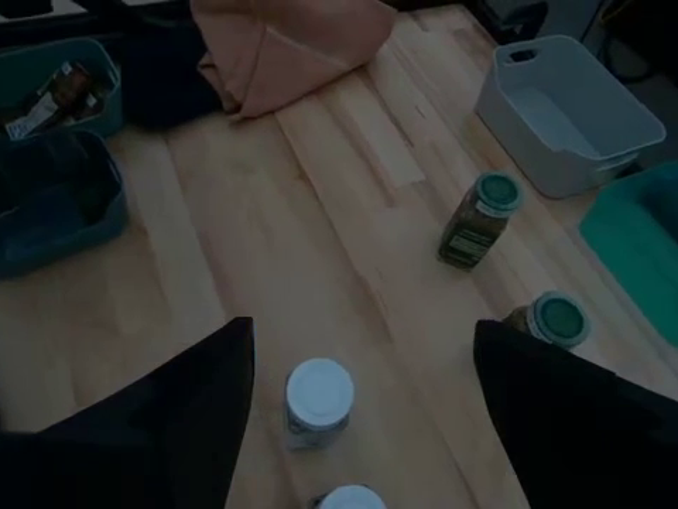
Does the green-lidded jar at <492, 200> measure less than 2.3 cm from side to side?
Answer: No.
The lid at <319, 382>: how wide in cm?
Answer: Approximately 4.4 cm.
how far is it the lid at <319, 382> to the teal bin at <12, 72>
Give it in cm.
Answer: Approximately 49.2 cm.
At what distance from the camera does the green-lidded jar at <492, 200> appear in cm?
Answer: Approximately 40.6 cm.
